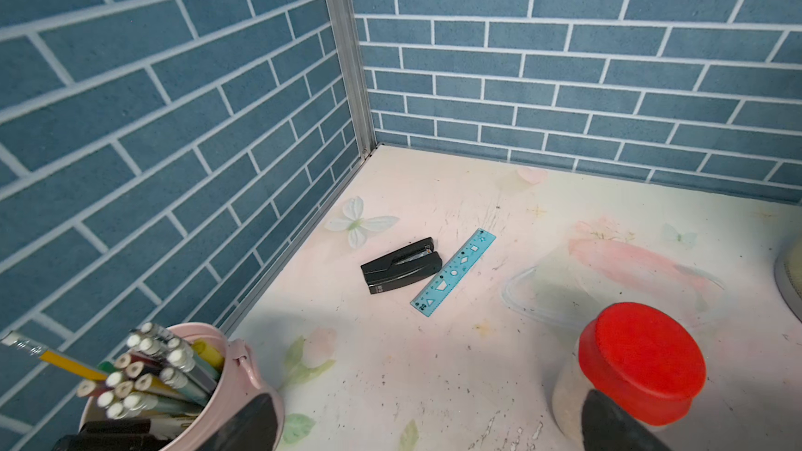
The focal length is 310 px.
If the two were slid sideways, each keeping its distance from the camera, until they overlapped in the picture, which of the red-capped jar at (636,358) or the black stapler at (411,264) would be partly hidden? The black stapler
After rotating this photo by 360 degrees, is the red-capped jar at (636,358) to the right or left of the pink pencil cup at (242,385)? Right
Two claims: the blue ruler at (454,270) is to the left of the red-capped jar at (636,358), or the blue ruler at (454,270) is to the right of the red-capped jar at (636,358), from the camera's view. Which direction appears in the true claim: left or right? Left
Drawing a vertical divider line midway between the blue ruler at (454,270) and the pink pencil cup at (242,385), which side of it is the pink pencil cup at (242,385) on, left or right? Left
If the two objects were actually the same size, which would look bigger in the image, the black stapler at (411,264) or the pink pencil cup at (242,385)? The pink pencil cup
